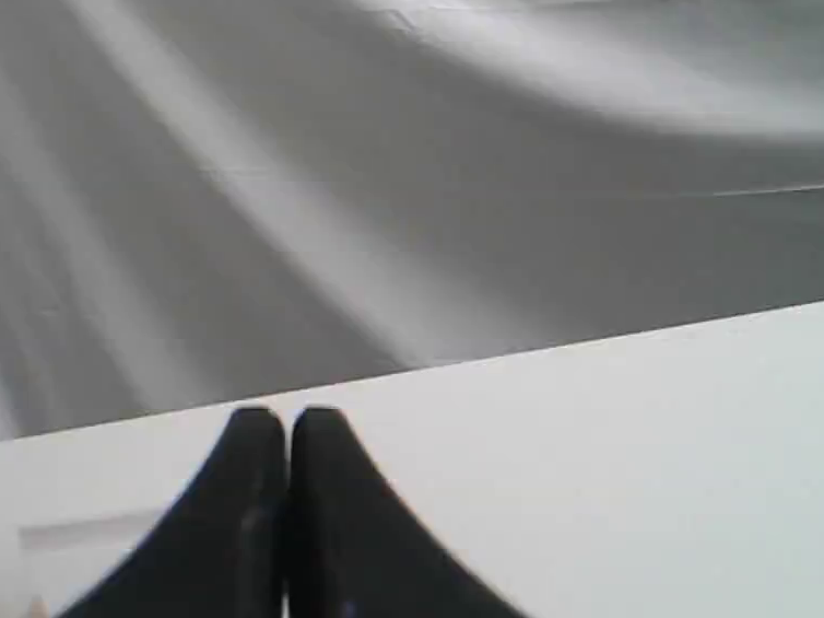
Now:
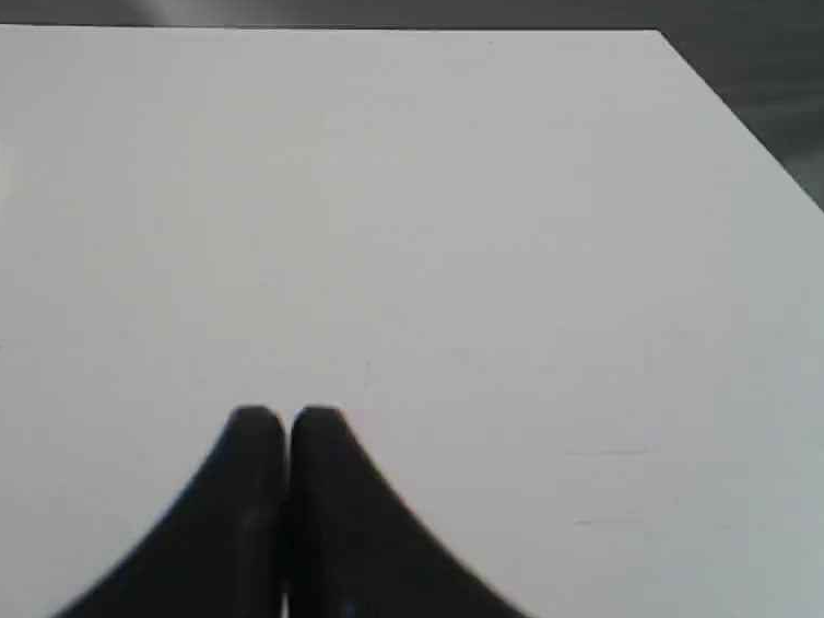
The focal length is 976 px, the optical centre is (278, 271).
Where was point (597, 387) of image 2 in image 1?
out of view
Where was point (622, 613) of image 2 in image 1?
out of view
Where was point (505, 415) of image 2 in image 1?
out of view
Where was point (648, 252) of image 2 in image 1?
out of view
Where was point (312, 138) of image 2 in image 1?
[564, 464]
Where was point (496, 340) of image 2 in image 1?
out of view
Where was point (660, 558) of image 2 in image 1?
out of view
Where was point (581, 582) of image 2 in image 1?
out of view
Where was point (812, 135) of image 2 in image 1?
out of view
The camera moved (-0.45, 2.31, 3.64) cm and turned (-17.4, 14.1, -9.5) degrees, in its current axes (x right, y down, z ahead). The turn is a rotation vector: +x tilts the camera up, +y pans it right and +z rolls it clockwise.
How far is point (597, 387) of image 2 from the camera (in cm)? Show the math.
Match in image 1: out of view, so can't triangulate
Depth by eye ≈ 38.9 cm
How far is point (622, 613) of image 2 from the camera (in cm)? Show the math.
Match in image 1: out of view, so can't triangulate
Depth by eye ≈ 30.3 cm
